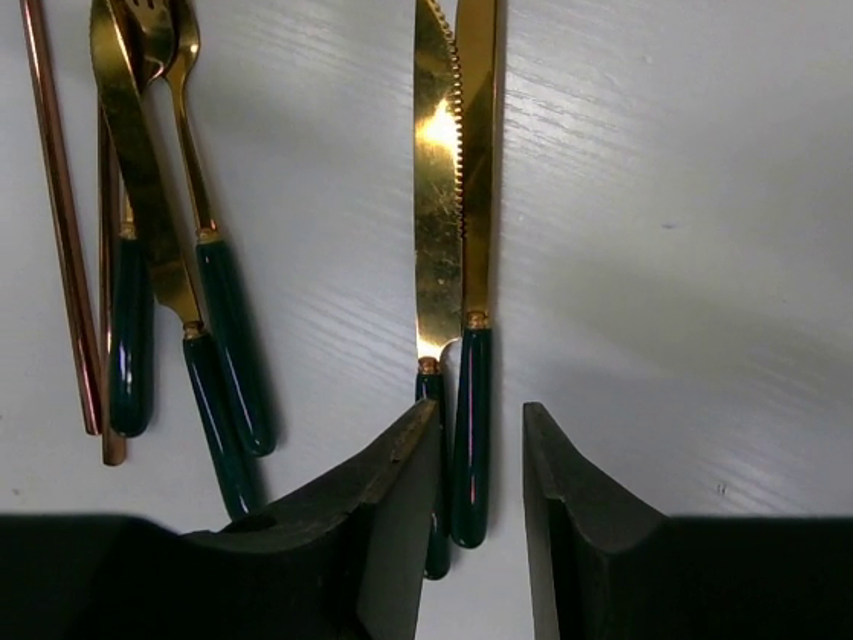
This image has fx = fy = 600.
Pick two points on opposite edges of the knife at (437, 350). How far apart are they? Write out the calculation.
Real span ~ 18.9 cm
Edges: (437, 5), (437, 578)
Span in the image = 578 - 5 = 573 px
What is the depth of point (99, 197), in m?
0.21
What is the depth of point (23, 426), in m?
0.26
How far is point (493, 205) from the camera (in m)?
0.18
